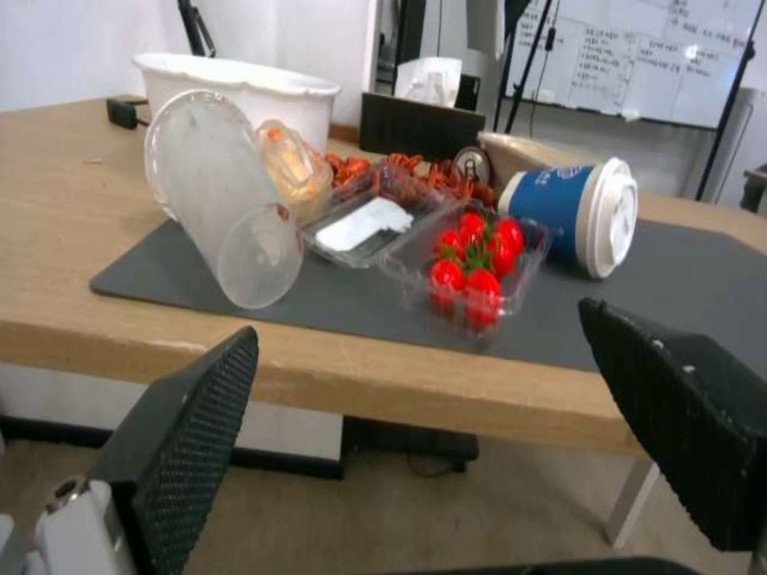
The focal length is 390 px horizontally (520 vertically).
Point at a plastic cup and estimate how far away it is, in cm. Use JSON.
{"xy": [208, 178], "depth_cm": 24.2}
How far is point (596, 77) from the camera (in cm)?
238.7
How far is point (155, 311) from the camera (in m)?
0.234
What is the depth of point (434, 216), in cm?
36.1
